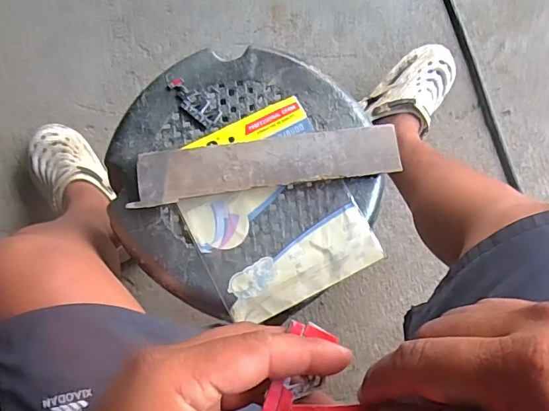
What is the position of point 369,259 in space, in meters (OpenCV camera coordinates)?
(0.104, 0.059, 0.518)

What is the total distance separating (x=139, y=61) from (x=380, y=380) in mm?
983

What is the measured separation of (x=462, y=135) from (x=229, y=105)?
0.638 m

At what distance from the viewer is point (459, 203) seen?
24.11 inches

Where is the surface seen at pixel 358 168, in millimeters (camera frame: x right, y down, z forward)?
(94, -42, 526)

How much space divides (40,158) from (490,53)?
3.187ft

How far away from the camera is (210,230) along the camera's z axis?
0.525m

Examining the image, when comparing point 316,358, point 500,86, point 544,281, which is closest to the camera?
point 316,358

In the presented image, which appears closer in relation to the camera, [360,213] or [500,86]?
[360,213]

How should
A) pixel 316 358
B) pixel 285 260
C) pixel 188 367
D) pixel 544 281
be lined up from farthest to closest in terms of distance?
pixel 285 260
pixel 544 281
pixel 316 358
pixel 188 367

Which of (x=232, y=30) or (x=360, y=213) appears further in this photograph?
(x=232, y=30)

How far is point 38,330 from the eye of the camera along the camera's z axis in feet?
1.255

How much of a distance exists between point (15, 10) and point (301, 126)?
87.1 cm

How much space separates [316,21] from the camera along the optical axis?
105.8 centimetres

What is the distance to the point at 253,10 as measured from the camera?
1071 mm

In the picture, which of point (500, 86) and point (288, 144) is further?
point (500, 86)

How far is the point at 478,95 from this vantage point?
1.020 meters

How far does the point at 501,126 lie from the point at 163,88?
757mm

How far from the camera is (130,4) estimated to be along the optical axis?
1.068 metres

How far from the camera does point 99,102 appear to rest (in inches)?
40.02

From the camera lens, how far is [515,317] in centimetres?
20.1

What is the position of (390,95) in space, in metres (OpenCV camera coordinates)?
(0.223, -0.211, 0.904)

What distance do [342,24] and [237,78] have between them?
580 millimetres
